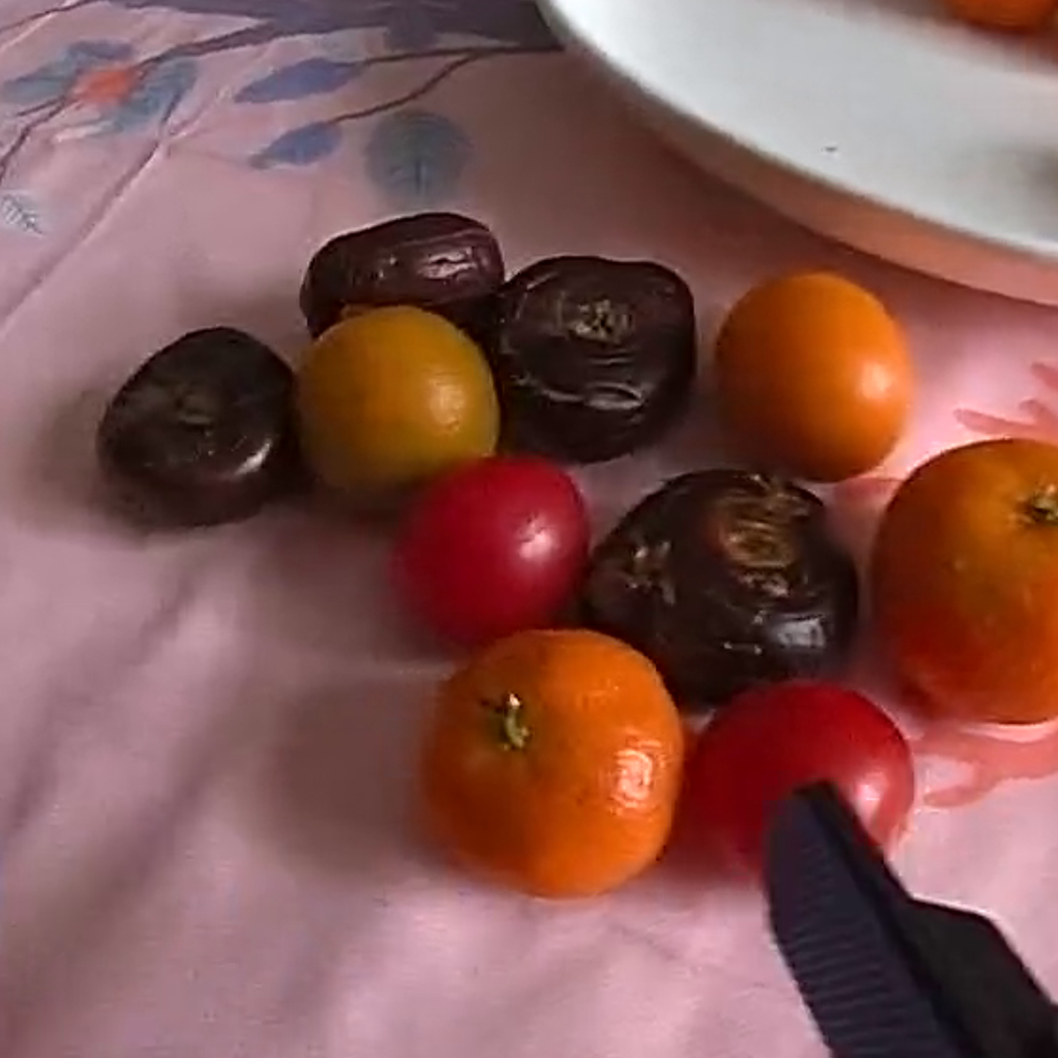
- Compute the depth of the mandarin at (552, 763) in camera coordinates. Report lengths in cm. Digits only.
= 15.0
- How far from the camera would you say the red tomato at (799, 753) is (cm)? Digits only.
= 14.7
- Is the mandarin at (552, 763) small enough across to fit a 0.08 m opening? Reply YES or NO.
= YES
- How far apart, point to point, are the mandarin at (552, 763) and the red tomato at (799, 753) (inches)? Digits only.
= 1.3
